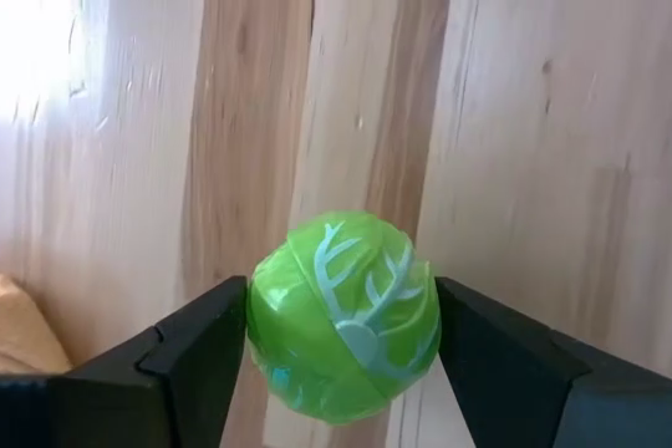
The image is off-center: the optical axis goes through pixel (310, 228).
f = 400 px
quick one: x, y, z of the green ball from the camera in inches? axes x forward, y left, z up.
Answer:
(3.5, -0.3, -0.7)
